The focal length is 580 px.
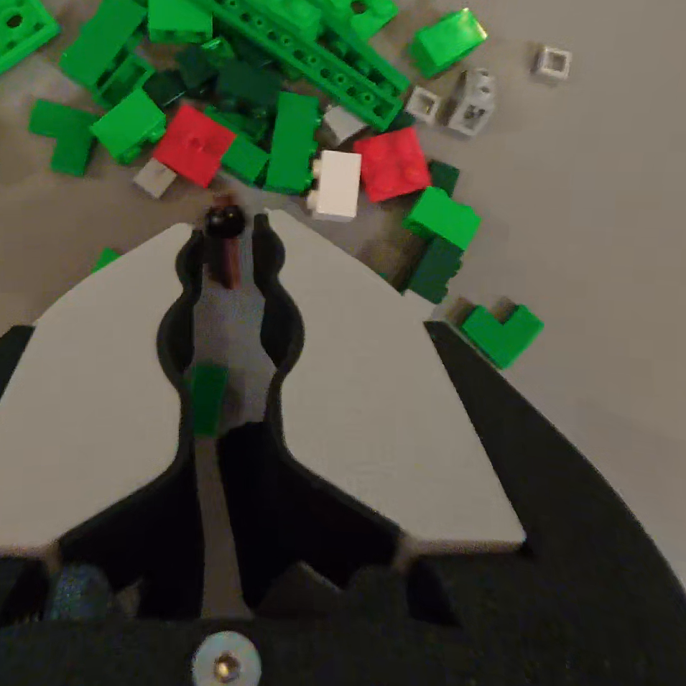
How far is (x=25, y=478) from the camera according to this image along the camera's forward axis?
6.7 cm

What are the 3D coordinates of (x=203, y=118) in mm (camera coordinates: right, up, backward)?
(-36, 57, -136)

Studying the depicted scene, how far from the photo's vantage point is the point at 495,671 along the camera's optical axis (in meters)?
0.057

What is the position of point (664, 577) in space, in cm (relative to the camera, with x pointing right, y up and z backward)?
(3.2, -2.3, -7.1)

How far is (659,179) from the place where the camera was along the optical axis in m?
0.173

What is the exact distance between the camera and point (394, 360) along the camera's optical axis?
0.092 m

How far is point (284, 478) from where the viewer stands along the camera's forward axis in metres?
0.074

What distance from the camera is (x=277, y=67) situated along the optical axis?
0.463 feet

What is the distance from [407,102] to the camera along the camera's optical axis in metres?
0.152

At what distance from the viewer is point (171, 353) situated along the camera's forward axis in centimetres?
9.2

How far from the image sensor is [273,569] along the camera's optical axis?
14.7 centimetres

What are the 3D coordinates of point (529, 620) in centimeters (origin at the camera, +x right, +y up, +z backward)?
(1.7, -2.6, -6.5)
